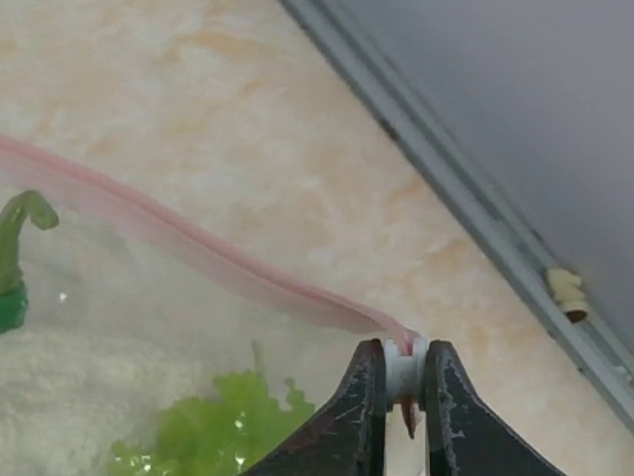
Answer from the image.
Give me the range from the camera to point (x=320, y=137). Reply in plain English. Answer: Relative to the camera, point (x=320, y=137) sits at a depth of 46.9 cm.
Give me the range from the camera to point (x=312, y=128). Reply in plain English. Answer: Relative to the camera, point (x=312, y=128) sits at a depth of 47.2 cm.
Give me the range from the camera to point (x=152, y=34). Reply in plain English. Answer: Relative to the camera, point (x=152, y=34) sits at a depth of 49.8 cm.
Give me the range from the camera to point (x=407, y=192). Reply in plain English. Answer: Relative to the camera, point (x=407, y=192) sits at a depth of 45.3 cm.
